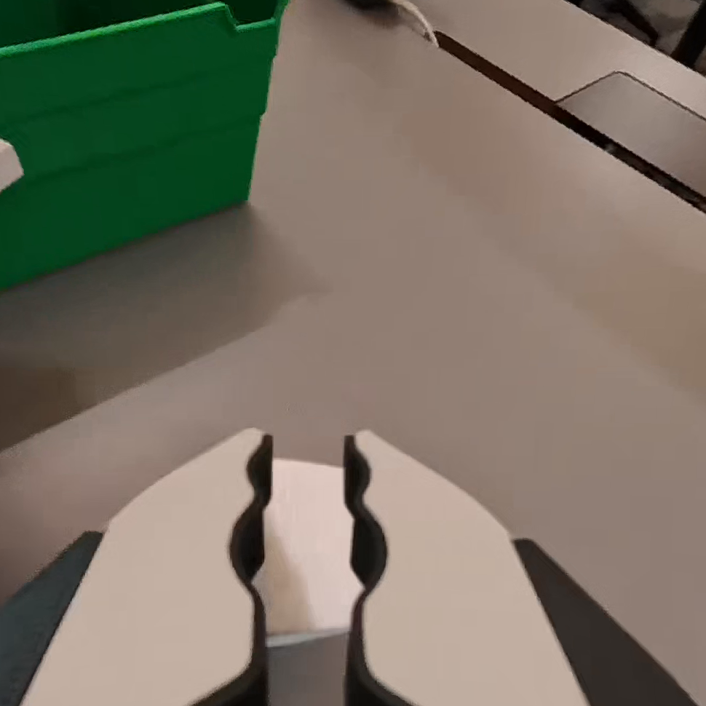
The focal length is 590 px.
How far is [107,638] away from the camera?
0.224 feet

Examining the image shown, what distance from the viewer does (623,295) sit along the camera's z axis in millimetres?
358

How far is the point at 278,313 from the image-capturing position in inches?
11.80

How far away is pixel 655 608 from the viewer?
0.751 feet

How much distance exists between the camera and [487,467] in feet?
0.854

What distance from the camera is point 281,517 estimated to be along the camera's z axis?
0.195m

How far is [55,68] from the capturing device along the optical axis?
22.7 centimetres

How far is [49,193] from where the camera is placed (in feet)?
0.851
